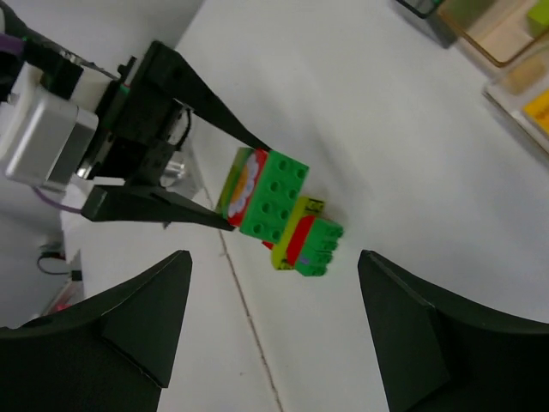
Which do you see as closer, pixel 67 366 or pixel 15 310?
pixel 67 366

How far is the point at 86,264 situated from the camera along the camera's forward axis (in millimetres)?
851

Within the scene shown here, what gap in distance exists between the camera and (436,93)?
330mm

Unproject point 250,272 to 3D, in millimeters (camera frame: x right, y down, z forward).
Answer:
(-42, 86, 468)

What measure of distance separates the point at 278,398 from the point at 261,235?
10.51 inches

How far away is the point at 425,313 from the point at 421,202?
0.264 meters

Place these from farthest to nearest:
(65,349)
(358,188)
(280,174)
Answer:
(358,188) → (280,174) → (65,349)

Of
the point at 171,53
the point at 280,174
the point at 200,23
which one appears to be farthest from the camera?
the point at 200,23

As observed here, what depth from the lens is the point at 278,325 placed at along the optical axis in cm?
42.3

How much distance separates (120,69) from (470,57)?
0.990 ft

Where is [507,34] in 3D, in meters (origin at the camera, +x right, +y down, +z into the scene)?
(0.200, -0.155, 0.295)

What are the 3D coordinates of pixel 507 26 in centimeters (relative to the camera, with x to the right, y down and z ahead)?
(20.1, -16.3, 29.6)

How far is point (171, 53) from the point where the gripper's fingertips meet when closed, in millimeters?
136

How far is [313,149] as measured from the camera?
42.2cm

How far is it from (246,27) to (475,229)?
0.465 m

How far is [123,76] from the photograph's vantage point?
0.665ft

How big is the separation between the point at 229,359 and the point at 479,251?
1.132 ft

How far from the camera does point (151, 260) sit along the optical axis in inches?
25.12

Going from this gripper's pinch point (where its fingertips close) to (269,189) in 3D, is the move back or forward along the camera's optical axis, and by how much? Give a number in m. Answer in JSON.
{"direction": "forward", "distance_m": 0.090}

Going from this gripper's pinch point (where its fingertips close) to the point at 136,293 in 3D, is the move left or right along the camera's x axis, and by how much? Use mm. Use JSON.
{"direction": "left", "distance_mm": 37}

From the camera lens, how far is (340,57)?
0.413 meters

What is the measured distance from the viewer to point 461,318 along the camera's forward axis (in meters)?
0.075

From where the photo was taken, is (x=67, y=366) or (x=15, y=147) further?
(x=15, y=147)

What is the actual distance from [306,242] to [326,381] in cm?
15.4

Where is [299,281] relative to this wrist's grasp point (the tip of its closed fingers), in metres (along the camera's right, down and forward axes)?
(0.026, 0.064, 0.261)

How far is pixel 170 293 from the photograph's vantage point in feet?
0.392

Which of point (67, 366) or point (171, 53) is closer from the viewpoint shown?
point (67, 366)
